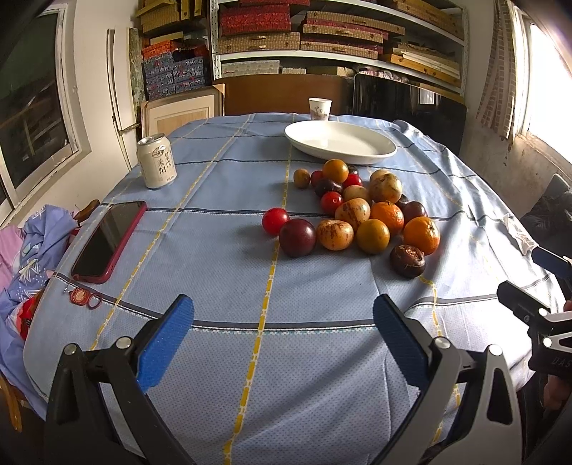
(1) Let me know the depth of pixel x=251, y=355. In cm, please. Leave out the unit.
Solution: 14.4
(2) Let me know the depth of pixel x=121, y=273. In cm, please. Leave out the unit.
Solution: 21.0
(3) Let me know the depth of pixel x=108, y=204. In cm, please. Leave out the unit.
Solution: 31.0
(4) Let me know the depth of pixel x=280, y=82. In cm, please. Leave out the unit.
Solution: 120.2
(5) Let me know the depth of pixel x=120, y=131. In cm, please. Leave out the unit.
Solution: 109.6
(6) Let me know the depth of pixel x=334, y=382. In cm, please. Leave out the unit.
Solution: 12.4
